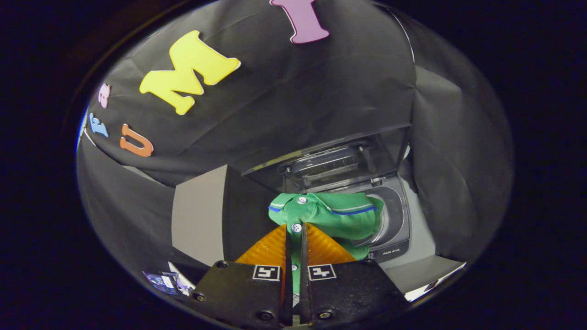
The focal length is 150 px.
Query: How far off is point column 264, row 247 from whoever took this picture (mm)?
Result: 90 millimeters, roughly.
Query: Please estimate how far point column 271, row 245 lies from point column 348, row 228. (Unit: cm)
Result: Straight line: 6.9 centimeters.
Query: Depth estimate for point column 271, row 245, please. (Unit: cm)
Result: Roughly 9.4 centimeters from the viewpoint.
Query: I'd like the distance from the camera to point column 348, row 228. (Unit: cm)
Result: I'd say 11.6 centimeters.
